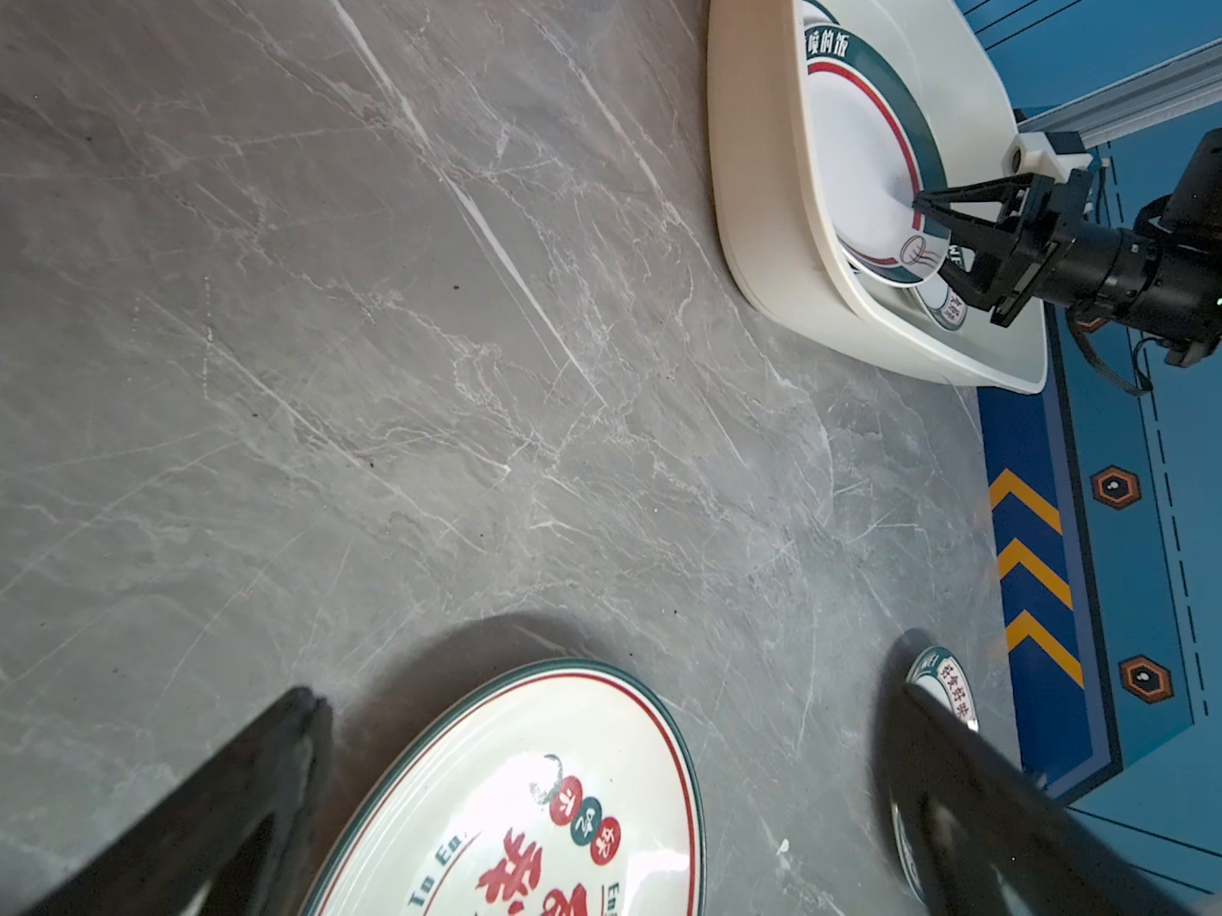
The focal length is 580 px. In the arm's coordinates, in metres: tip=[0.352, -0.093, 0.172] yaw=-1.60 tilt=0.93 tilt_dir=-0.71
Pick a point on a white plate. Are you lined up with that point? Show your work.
White plate: pixel (537, 806)
Spot straight below the gripper: (319, 612)
Offset right in the picture ≈ 0.097 m
Offset up in the picture ≈ -0.085 m
Picture right, in the arm's axes = (cos(yaw), sin(yaw)) = (cos(-1.60), sin(-1.60)) = (-0.029, -1.000)
Picture up, in the arm's axes = (-sin(yaw), cos(yaw)) = (1.000, -0.029)
Move = offset right × picture right + offset up × picture up = 0.097 × (-0.029, -1.000) + (-0.085) × (1.000, -0.029) = (-0.088, -0.095) m
Goal = tip + move = (0.352, -0.093) + (-0.088, -0.095) = (0.264, -0.188) m
Length of the move = √((-0.088)² + (-0.095)²) = 0.129 m
Lined up (within 0.02 m)? 0.129 ≥ 0.02, so no
